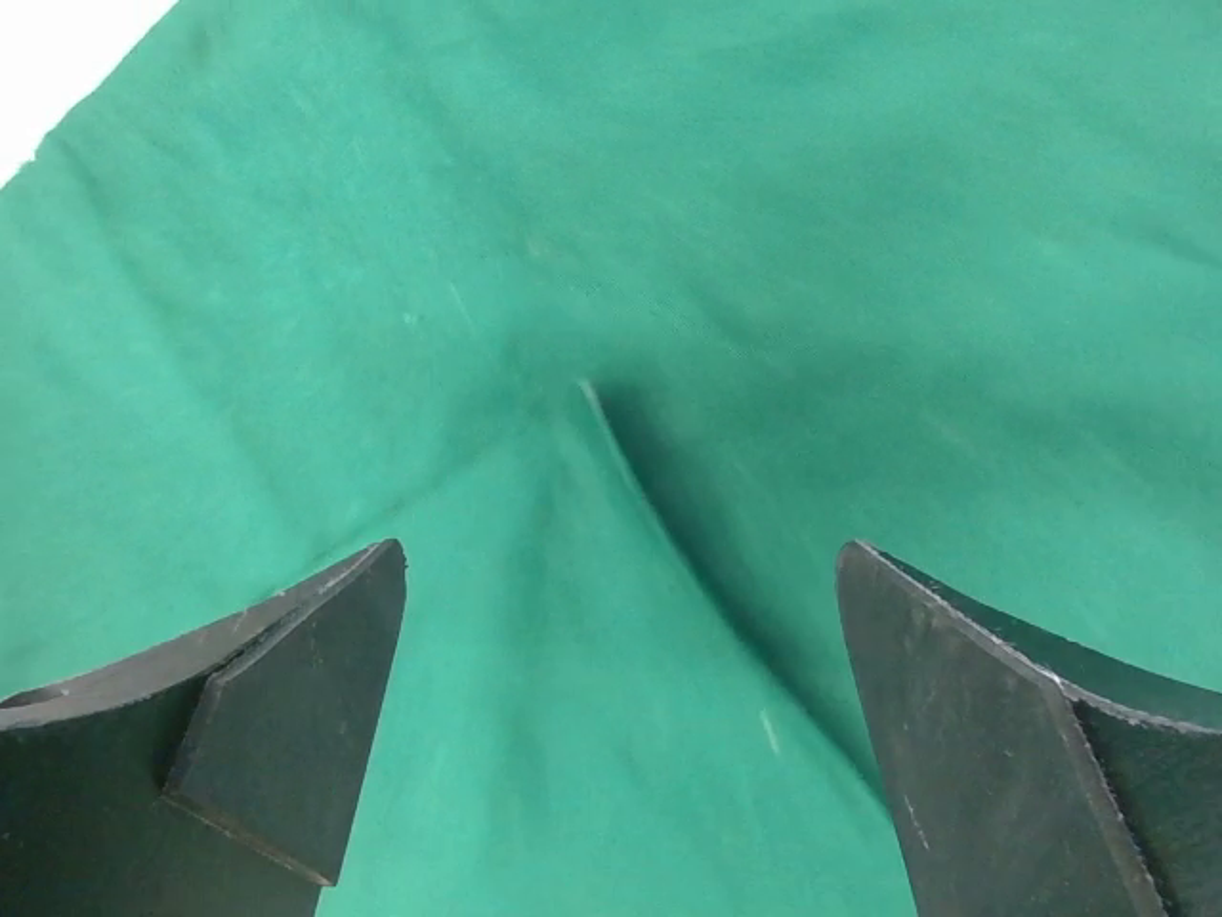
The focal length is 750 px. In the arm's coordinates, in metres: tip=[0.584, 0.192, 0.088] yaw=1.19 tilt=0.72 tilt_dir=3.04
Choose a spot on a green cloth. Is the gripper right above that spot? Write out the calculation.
Green cloth: pixel (631, 304)
Going straight down, the gripper lands at: (676, 492)
Error right in the image ~ -0.012 m
Error up in the image ~ 0.051 m
Image right, in the arm's axes = (cos(yaw), sin(yaw)) = (cos(1.19), sin(1.19)) = (0.372, 0.928)
Image up, in the arm's axes = (-sin(yaw), cos(yaw)) = (-0.928, 0.372)
Move = error right * image right + error up * image up = -0.012 * (0.372, 0.928) + 0.051 * (-0.928, 0.372) = (-0.052, 0.008) m
Goal = tip + move = (0.584, 0.192) + (-0.052, 0.008) = (0.532, 0.200) m
Distance to move = sqrt((-0.052)**2 + 0.008**2) = 0.053 m
Lined up (within 0.02 m)? 0.053 >= 0.02, so no
